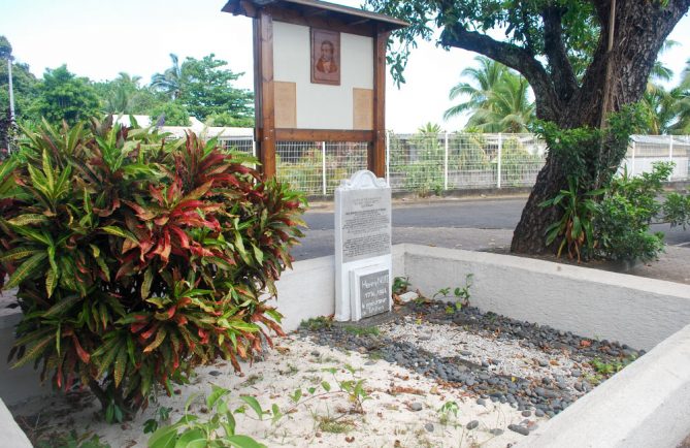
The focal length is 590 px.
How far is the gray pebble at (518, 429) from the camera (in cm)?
328.5
